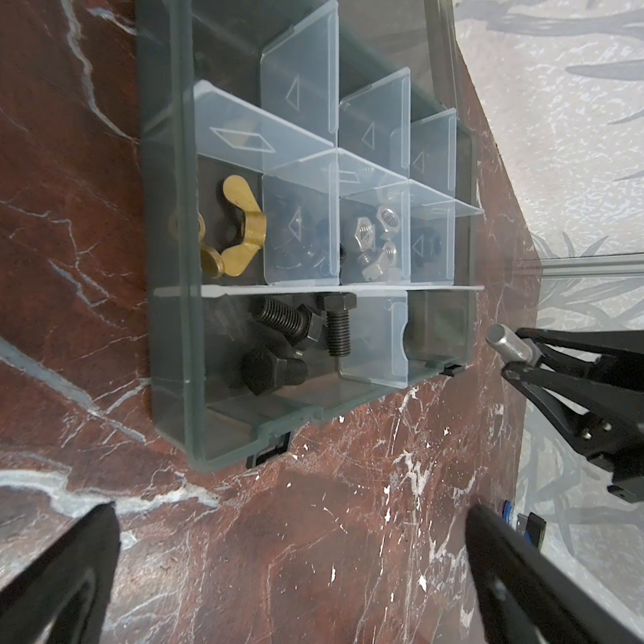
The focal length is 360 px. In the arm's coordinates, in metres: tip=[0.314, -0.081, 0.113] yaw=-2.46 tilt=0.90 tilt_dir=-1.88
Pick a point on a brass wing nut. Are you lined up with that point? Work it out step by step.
Brass wing nut: pixel (256, 228)
Going straight down, the gripper lands at: (126, 436)
Error right in the image ~ 0.059 m
Error up in the image ~ 0.094 m
Image right, in the arm's axes = (cos(yaw), sin(yaw)) = (cos(-2.46), sin(-2.46)) = (-0.777, -0.630)
Image up, in the arm's axes = (-sin(yaw), cos(yaw)) = (0.630, -0.777)
Move = error right * image right + error up * image up = 0.059 * (-0.777, -0.630) + 0.094 * (0.630, -0.777) = (0.013, -0.110) m
Goal = tip + move = (0.314, -0.081) + (0.013, -0.110) = (0.327, -0.191) m
Distance to move = sqrt(0.013**2 + (-0.110)**2) = 0.111 m
Lined up (within 0.02 m)? 0.111 >= 0.02, so no
